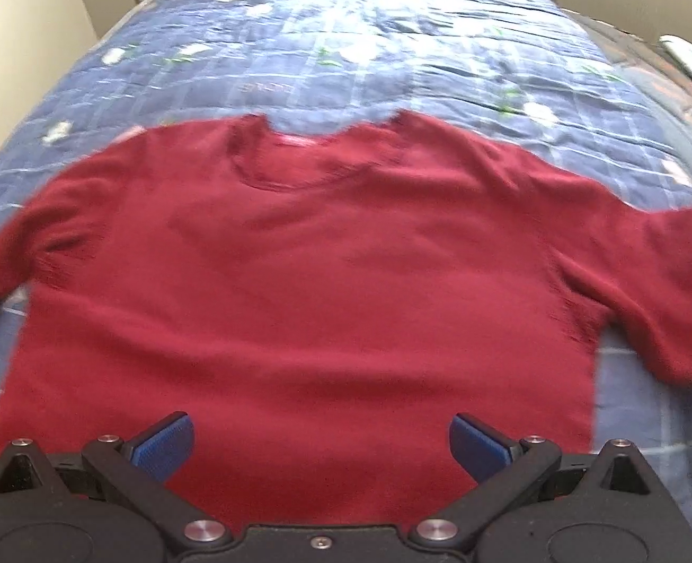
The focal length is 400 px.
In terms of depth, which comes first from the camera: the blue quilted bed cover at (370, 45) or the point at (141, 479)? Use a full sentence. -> Out of the blue quilted bed cover at (370, 45) and the point at (141, 479), closest to the camera is the point at (141, 479).
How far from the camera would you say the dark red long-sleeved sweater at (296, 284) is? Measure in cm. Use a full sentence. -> From the viewpoint of this photo, the dark red long-sleeved sweater at (296, 284) is 25.0 cm away.
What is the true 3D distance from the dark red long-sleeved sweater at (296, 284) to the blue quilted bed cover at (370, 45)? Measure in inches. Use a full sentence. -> The straight-line distance between the dark red long-sleeved sweater at (296, 284) and the blue quilted bed cover at (370, 45) is 15.9 in.
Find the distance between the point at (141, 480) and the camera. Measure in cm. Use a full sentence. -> The camera is separated from the point at (141, 480) by 6.8 cm.
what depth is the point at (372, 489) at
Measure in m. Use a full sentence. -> The point at (372, 489) appears at a camera distance of 0.174 m.
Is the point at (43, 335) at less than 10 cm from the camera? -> No
